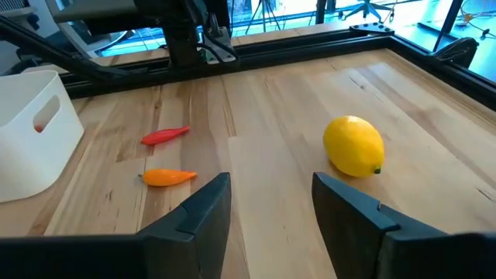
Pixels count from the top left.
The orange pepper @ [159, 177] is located 0.176 metres from the end effector's fingertips.
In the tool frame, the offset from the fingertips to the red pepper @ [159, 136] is 0.124 metres left, 0.048 metres down and 0.189 metres forward.
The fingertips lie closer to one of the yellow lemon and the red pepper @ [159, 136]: the yellow lemon.
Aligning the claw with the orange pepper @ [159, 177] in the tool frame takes 0.104 metres left and 0.068 metres down.
